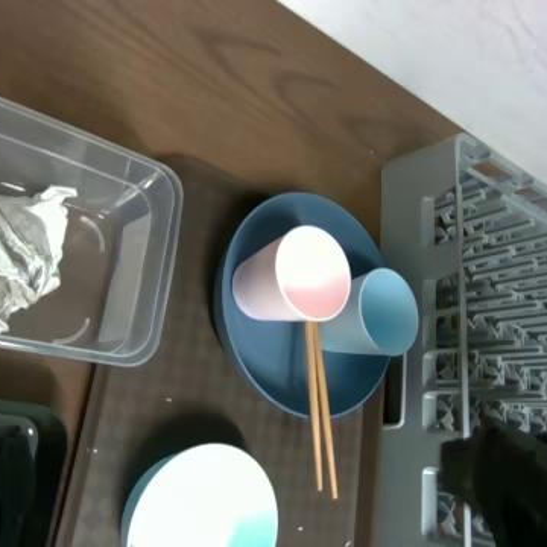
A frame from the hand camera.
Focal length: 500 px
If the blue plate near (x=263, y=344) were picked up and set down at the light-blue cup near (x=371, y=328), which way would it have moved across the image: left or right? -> Right.
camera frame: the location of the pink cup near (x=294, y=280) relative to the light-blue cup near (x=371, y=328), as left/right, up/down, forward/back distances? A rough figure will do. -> 8 centimetres to the left; 5 centimetres up; 6 centimetres back.
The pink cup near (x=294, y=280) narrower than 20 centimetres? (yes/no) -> Yes.
